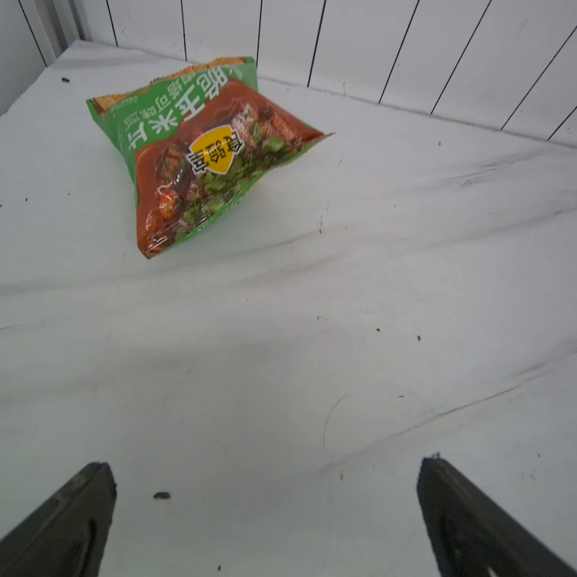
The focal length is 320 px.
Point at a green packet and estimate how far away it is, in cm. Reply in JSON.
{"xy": [197, 133], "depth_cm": 17.6}
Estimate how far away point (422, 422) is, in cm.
16.9
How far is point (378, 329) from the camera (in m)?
0.193
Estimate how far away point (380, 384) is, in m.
0.177
